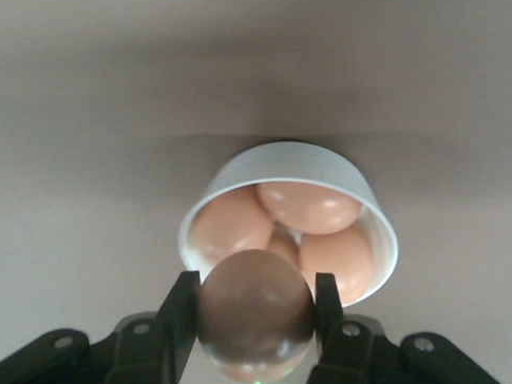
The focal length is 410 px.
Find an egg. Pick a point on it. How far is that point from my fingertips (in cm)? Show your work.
Where the fingertips would meet: at (259, 295), depth ≈ 16.4 cm
Egg: at (308, 208), depth ≈ 20.1 cm
Forward = object depth - fingertip depth = 20.1 - 16.4 = 3.7 cm
Right of the fingertips ≈ 2.2 cm
Down from the fingertips ≈ -3.0 cm
Total distance = √(forward² + right² + down²) = √(3.7² + 2.2² + (-3.0)²) = 5.2 cm
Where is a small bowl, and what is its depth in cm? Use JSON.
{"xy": [299, 161], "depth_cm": 20.5}
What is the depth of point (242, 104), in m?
0.218
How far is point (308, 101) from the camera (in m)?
0.215
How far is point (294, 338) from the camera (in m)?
0.144
